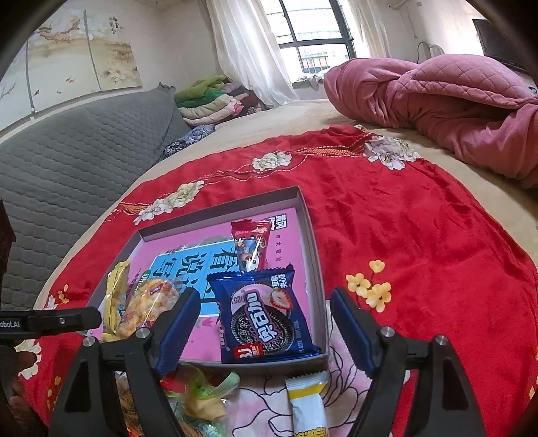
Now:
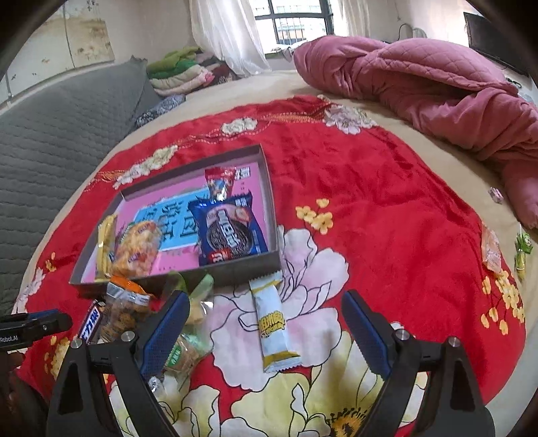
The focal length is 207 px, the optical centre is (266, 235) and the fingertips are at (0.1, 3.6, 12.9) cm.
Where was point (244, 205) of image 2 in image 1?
[284, 286]
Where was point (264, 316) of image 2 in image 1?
[302, 431]
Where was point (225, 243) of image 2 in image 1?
[256, 336]
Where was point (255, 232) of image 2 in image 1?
[297, 323]
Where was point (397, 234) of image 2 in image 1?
[466, 305]
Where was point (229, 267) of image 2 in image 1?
[260, 368]
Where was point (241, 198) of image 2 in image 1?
[279, 274]
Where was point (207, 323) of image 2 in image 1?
[230, 420]
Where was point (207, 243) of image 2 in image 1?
[232, 334]
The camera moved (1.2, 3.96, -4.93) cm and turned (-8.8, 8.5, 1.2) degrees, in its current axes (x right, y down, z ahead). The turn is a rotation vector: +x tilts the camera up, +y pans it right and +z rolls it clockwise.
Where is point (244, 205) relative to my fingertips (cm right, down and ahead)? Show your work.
In image 1: (284, 286)
Lens distortion: small
With the camera's turn undone = (284, 286) rotated by (8.8, -8.5, -1.2) degrees = (254, 253)
Shift in y = 253 - 205 = 48 px
Pixels from centre = 253 - 235 = 18 px
Depth = (focal length * move down - pixels from centre * move ahead) / shift = (207 * 3.96 - 18 * (-4.93)) / 48 = (819.72 - (-88.74)) / 48 = 908.46 / 48 = 18.9 cm
Right of the camera = (x - centre x) * depth / focal length = (244 - 266) * 18.9 / 207 = -2.0 cm
Down from the camera = (y - centre y) * depth / focal length = (205 - 235) * 18.9 / 207 = -2.7 cm
Offset = (right, down, depth) - fingertips = (-2.0, -2.7, 18.9) - (0.1, 3.6, 12.9) = (-2.1, -6.3, 6.0) cm
Would closing now pinch that exact spot? no
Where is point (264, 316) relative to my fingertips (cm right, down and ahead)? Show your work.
In image 1: (302, 431)
Lens distortion: too large to triangulate
Depth: about 14.5 cm
Right of the camera: about -0.2 cm
Down from the camera: about 6.1 cm
Offset = (right, down, depth) - fingertips = (-0.2, 6.1, 14.5) - (0.1, 3.6, 12.9) = (-0.3, 2.5, 1.6) cm
Would closing now pinch that exact spot? no
